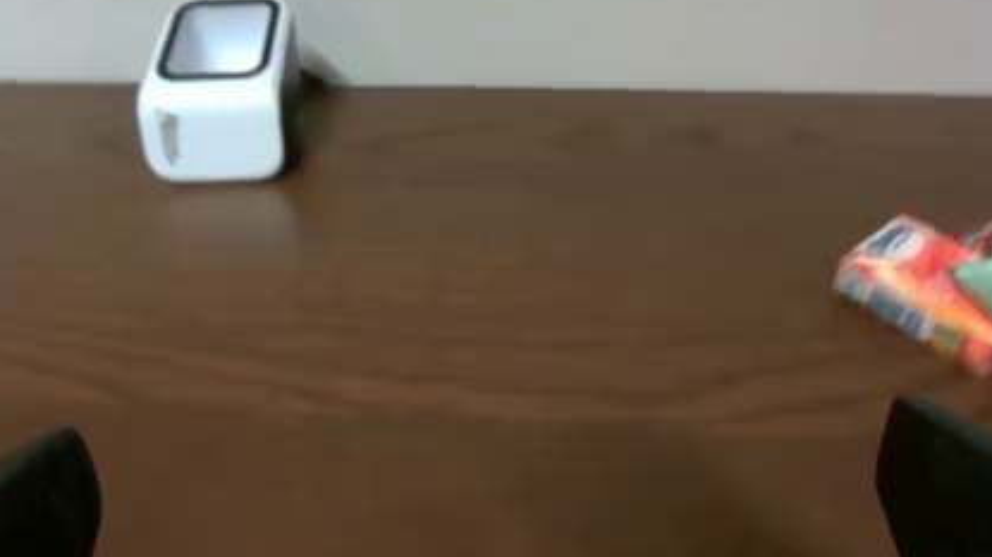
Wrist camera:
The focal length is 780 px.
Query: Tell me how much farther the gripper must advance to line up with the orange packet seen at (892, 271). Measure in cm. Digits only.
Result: 24.0
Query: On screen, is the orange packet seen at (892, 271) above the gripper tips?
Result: yes
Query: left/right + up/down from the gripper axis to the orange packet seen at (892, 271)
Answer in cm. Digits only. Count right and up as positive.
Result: (+19.4, -10.7)
